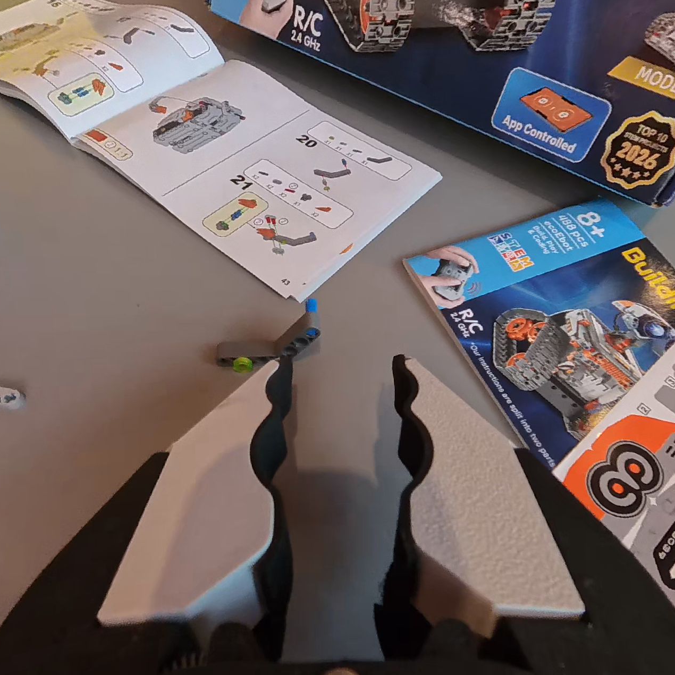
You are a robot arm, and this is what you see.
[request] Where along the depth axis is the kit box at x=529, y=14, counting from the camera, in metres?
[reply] 0.224 metres.
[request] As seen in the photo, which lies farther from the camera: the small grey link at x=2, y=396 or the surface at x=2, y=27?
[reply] The surface at x=2, y=27.
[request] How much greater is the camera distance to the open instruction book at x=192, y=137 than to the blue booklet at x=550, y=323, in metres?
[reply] 0.076 metres.
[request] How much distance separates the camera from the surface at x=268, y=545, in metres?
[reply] 0.068 metres.
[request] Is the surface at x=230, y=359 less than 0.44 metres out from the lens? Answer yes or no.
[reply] Yes.
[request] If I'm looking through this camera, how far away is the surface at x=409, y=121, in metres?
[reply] 0.300 metres.
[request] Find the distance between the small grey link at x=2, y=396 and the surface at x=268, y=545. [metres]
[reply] 0.166 metres.
